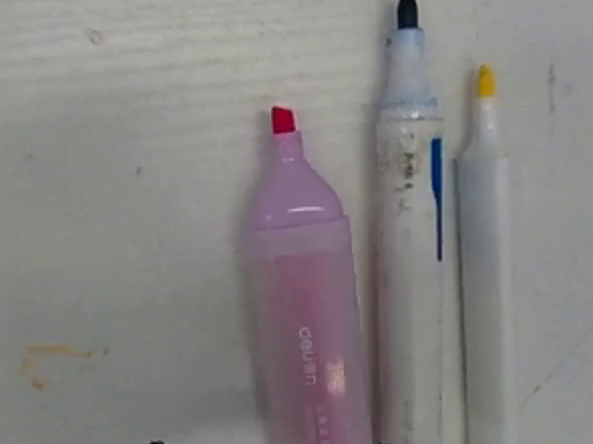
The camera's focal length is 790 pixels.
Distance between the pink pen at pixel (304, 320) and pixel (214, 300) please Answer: About 2.2 cm.
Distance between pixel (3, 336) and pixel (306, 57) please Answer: About 9.3 cm.
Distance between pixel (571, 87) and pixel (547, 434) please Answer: About 9.1 cm.
